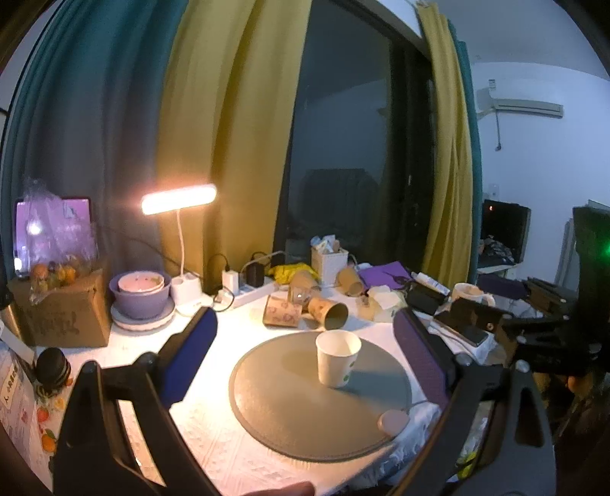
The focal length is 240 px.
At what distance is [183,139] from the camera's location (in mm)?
451

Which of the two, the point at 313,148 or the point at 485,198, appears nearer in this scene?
the point at 313,148

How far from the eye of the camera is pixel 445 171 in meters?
1.037

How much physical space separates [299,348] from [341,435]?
222 mm

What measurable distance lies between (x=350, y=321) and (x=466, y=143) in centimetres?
121.1

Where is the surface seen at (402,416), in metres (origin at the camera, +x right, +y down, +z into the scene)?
(0.148, 0.253, 0.255)

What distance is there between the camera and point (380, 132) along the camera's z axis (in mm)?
1170

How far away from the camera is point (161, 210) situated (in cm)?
38.3

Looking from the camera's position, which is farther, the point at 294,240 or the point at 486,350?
the point at 294,240

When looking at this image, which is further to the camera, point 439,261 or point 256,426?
point 439,261

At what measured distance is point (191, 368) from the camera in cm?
8.5

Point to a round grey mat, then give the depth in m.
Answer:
[289,405], 0.295 m

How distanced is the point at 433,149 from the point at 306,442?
4.769ft

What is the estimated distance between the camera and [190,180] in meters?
0.496

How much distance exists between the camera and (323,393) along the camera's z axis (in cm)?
32.5

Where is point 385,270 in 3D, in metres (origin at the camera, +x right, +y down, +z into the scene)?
(0.301, 0.088, 0.806)

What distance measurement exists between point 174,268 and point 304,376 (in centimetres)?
42.5

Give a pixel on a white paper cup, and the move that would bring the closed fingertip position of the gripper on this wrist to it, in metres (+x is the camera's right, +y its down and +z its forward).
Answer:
(337,358), offset (0.052, 0.128, 0.179)

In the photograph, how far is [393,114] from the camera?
46.68 inches
